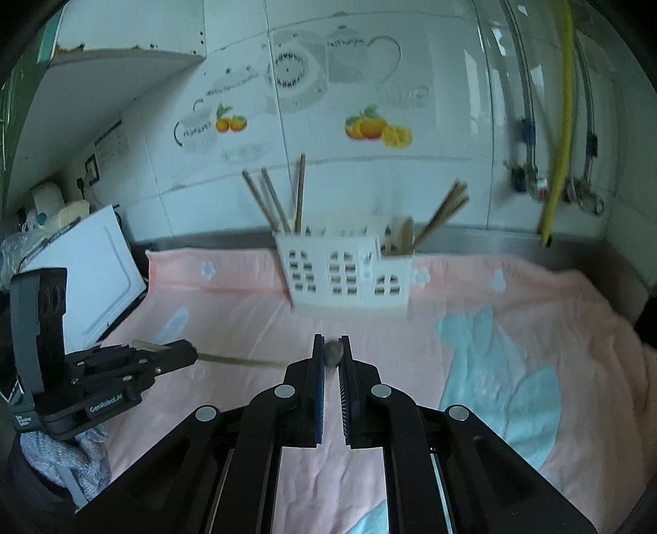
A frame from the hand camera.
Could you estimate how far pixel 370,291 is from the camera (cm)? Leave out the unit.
35.7

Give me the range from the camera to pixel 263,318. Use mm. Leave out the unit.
413

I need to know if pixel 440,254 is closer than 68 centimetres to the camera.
Yes.

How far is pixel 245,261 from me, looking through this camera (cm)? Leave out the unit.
45.9

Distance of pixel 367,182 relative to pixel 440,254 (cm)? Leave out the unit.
16.3

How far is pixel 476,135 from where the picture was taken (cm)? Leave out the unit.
28.5

